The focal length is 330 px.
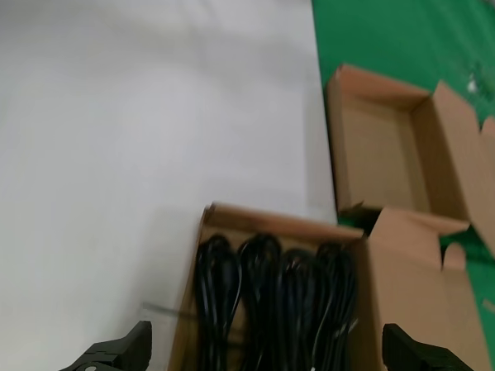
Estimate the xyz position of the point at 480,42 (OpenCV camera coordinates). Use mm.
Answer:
(579, -355, 802)

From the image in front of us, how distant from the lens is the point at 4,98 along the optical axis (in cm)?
34.8

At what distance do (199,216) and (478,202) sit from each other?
0.420 meters

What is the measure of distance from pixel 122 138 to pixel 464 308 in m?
0.499

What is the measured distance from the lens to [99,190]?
1.119 feet

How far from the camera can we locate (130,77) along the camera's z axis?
417 mm

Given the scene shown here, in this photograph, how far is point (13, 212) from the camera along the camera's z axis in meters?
0.303

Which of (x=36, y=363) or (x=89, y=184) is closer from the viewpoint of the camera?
(x=36, y=363)

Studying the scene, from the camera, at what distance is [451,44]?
753 mm

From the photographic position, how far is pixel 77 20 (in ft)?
1.408

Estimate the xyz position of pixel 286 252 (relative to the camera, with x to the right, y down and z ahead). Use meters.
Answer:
(0.044, 0.076, 0.368)

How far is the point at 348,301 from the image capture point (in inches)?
13.43

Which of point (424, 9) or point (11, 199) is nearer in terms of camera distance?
point (11, 199)

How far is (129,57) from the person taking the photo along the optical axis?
431 millimetres

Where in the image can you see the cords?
[271, 315]

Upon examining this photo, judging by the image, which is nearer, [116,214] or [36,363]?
[36,363]

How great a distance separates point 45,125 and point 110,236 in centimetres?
14.5

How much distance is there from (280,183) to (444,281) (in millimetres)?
269
